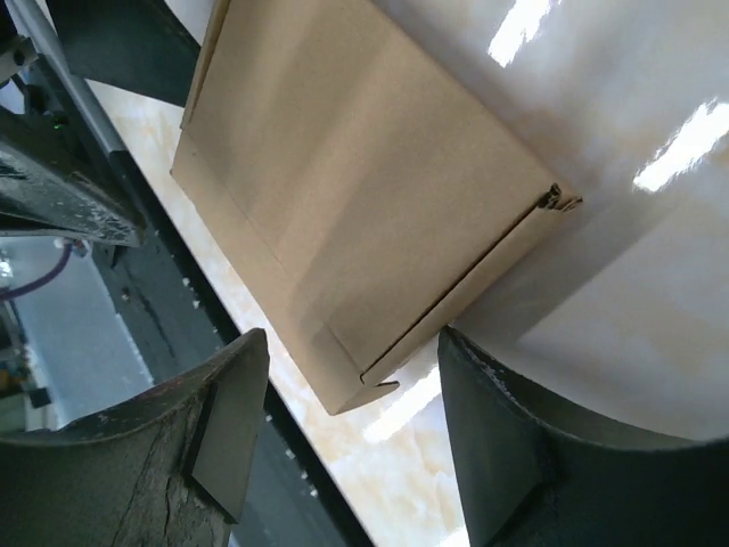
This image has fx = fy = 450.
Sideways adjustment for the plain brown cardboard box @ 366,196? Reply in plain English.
The arm's lateral step to align the jaws with the plain brown cardboard box @ 366,196 is 0.4 cm right.
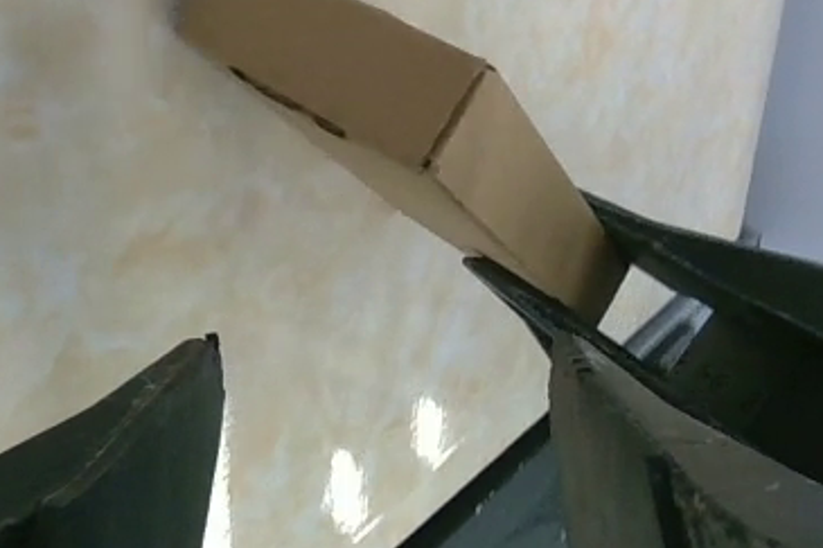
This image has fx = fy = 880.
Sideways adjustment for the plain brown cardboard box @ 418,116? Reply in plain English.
The arm's lateral step to align the jaws with the plain brown cardboard box @ 418,116 is 0.7 cm right.
